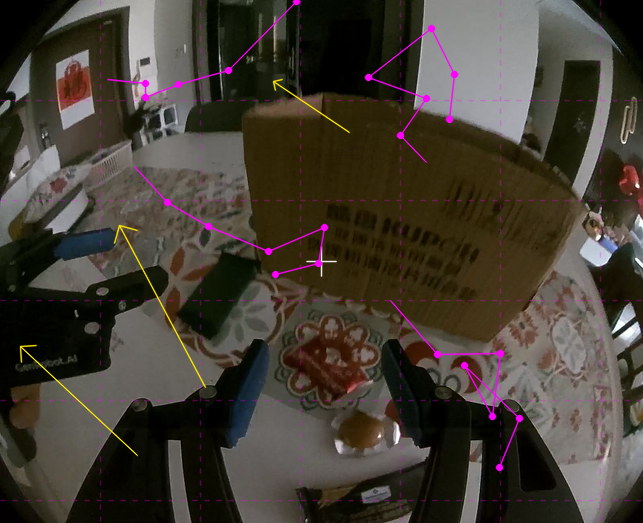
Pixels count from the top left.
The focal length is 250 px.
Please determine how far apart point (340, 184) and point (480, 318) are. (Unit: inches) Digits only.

5.7

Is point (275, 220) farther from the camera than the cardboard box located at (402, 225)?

Yes.

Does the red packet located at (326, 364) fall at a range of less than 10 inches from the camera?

Yes.

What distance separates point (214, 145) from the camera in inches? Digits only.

22.4

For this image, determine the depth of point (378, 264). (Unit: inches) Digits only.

6.8

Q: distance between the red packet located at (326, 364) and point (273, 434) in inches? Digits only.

2.4

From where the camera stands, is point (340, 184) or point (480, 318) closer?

point (340, 184)

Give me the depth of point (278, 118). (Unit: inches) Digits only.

4.8

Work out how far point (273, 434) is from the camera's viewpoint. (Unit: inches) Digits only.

5.5

